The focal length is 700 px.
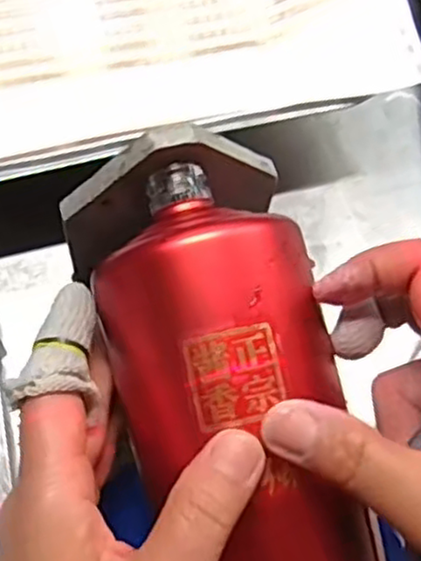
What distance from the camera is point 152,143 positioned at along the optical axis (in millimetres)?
276

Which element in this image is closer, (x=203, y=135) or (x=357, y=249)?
(x=203, y=135)

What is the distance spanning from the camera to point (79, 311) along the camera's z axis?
259 millimetres

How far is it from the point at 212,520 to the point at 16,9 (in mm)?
322

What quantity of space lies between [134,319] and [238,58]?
0.646ft

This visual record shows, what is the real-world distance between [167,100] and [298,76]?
0.072m

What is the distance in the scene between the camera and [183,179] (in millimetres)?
285

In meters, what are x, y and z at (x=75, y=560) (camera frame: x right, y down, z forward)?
(-0.041, 0.085, 0.206)

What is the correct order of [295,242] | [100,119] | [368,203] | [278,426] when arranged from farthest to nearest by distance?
[368,203]
[100,119]
[295,242]
[278,426]

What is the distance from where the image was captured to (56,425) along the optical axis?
229mm

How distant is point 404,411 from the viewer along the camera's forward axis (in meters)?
0.268

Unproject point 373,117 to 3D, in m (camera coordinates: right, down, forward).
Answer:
(0.100, -0.101, 0.453)

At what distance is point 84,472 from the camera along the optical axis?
22.6cm

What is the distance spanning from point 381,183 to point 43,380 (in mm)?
269

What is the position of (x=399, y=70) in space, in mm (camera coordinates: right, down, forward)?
(98, -110, 384)

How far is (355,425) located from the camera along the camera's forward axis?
21.9 centimetres

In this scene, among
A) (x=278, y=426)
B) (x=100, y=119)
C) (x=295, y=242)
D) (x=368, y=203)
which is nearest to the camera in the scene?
(x=278, y=426)

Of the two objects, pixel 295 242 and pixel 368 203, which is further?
pixel 368 203

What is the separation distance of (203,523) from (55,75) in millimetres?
269

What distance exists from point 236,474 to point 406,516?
0.052 m

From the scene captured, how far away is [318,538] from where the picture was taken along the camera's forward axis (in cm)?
24.9

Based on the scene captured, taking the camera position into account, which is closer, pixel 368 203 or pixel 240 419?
pixel 240 419

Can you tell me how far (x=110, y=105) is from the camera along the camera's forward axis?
37.9 cm
